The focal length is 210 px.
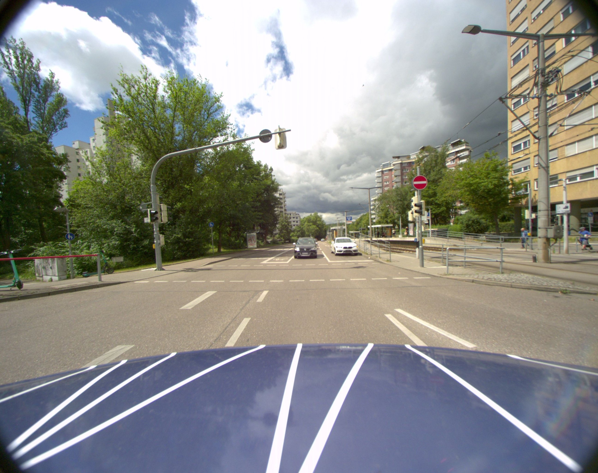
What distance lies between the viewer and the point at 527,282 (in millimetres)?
6007

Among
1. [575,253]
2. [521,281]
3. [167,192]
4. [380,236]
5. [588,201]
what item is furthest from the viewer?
[380,236]

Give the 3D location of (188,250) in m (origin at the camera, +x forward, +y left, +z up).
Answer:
(16.48, 8.74, -0.93)

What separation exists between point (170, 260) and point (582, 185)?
126ft

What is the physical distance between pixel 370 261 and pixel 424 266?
128 inches

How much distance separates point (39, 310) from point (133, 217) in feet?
38.3

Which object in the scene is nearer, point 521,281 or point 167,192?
point 521,281

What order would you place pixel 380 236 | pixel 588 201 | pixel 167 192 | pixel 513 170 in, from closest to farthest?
pixel 167 192, pixel 588 201, pixel 513 170, pixel 380 236

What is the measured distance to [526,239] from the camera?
1335 centimetres

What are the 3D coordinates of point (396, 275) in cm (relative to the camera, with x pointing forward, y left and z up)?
(834, -385, -145)

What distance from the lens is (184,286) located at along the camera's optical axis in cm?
724

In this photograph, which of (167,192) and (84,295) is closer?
(84,295)

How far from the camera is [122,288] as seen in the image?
287 inches

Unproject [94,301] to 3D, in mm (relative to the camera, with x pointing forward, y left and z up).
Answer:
(5795, 5663, -1712)

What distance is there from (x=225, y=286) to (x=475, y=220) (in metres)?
39.0

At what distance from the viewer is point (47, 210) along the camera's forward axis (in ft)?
66.3

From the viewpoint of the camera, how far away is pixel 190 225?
17820 millimetres

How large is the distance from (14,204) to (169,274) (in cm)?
2474

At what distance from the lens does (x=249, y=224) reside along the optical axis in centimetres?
2296

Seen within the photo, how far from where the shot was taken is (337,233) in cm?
4295

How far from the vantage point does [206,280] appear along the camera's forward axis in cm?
815

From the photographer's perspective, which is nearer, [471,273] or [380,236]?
[471,273]

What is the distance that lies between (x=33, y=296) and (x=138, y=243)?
10.6 m
